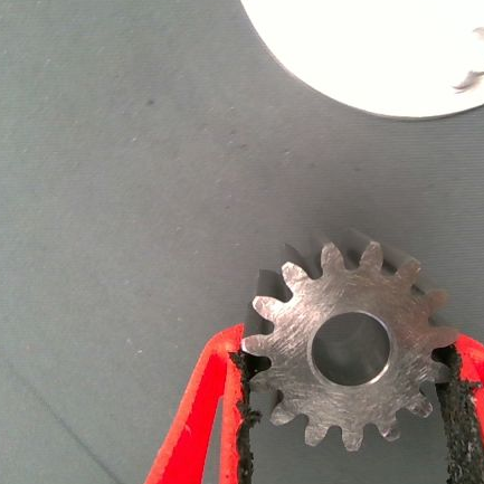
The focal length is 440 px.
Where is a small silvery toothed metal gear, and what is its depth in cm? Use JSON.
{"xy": [352, 341], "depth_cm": 9.1}
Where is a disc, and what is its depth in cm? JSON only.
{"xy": [391, 53], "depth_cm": 15.8}
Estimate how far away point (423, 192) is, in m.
0.168
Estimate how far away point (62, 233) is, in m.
0.163
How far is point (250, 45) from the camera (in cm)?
16.1
